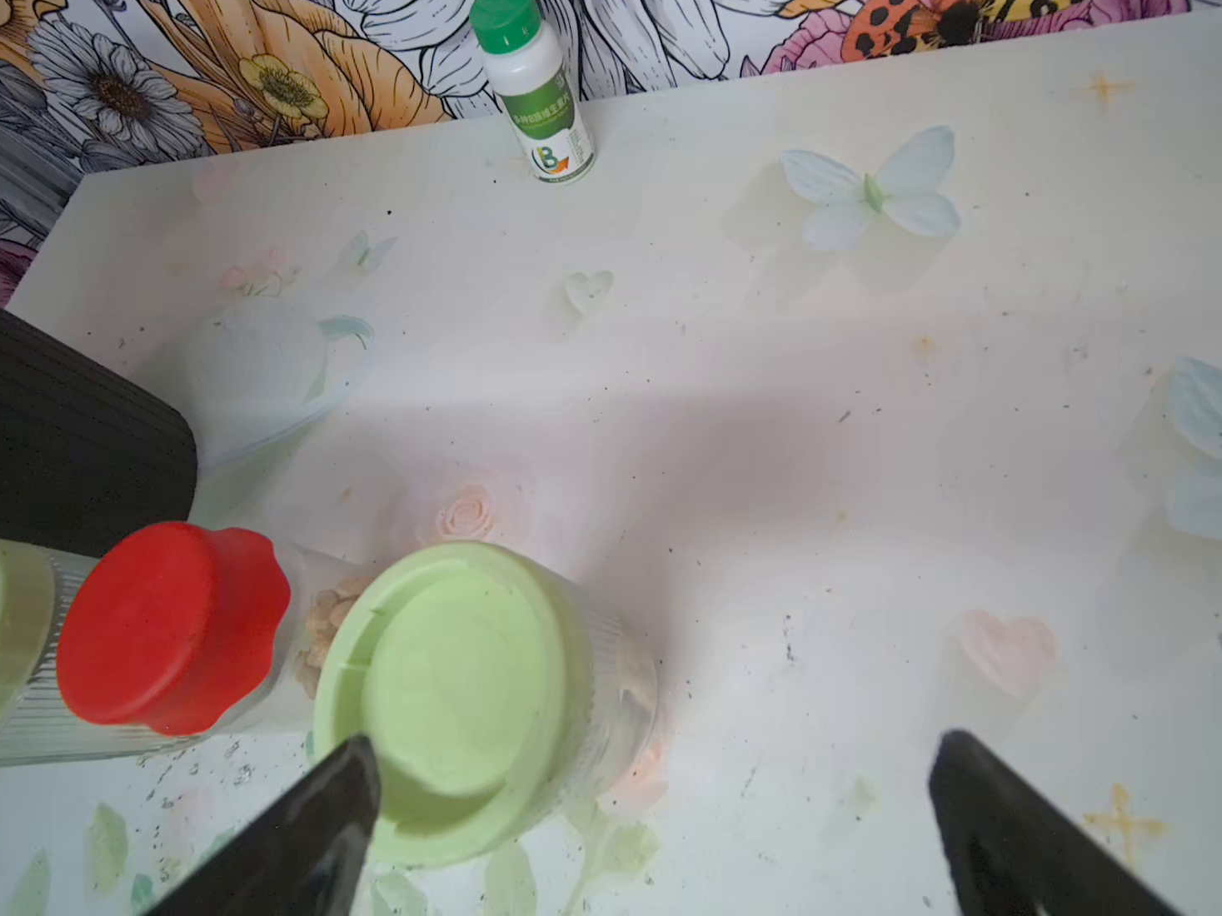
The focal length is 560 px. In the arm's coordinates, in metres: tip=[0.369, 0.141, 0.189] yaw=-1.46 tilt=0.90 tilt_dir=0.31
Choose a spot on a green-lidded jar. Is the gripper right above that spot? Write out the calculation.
Green-lidded jar: at (521, 50)
Spot straight below the gripper: (752, 724)
Error right in the image ≈ -0.106 m
Error up in the image ≈ 0.339 m
Image right, in the arm's axes = (cos(yaw), sin(yaw)) = (cos(-1.46), sin(-1.46)) = (0.111, -0.994)
Image up, in the arm's axes = (-sin(yaw), cos(yaw)) = (0.994, 0.111)
Move = error right · image right + error up · image up = -0.106 · (0.111, -0.994) + 0.339 · (0.994, 0.111) = (0.325, 0.143) m
Target = tip + move = (0.369, 0.141) + (0.325, 0.143) = (0.694, 0.284) m
Distance to move = √(0.325² + 0.143²) = 0.355 m
Lined up (within 0.02 m)? 0.355 ≥ 0.02, so no
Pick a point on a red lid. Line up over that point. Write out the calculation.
Red lid: at (166, 643)
Spot straight below the gripper: (752, 724)
Error right in the image ≈ -0.184 m
Error up in the image ≈ 0.023 m
Image right, in the arm's axes = (cos(yaw), sin(yaw)) = (cos(-1.46), sin(-1.46)) = (0.111, -0.994)
Image up, in the arm's axes = (-sin(yaw), cos(yaw)) = (0.994, 0.111)
Move = error right · image right + error up · image up = -0.184 · (0.111, -0.994) + 0.023 · (0.994, 0.111) = (0.002, 0.185) m
Target = tip + move = (0.369, 0.141) + (0.002, 0.185) = (0.371, 0.326) m
Distance to move = √(0.002² + 0.185²) = 0.185 m
Lined up to begin with (within 0.02 m)? 0.185 ≥ 0.02, so no
